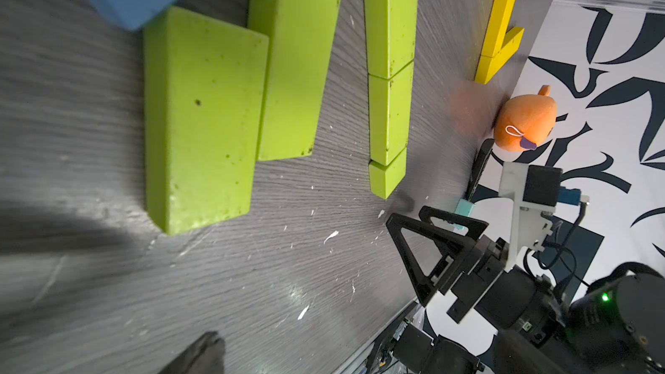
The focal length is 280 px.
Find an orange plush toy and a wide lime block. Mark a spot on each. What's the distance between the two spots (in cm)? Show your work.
Orange plush toy: pixel (527, 117), depth ≈ 53.9 cm
Wide lime block: pixel (204, 55), depth ≈ 7.7 cm
Gap across the image ≈ 38.5 cm
Depth gap = 53.9 - 7.7 = 46.2 cm
Straight-line distance = √(gap across the image² + depth gap²) = √(38.5² + 46.2²) = 60.1 cm
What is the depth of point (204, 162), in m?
0.089
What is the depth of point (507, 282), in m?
0.245
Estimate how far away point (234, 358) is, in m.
0.162
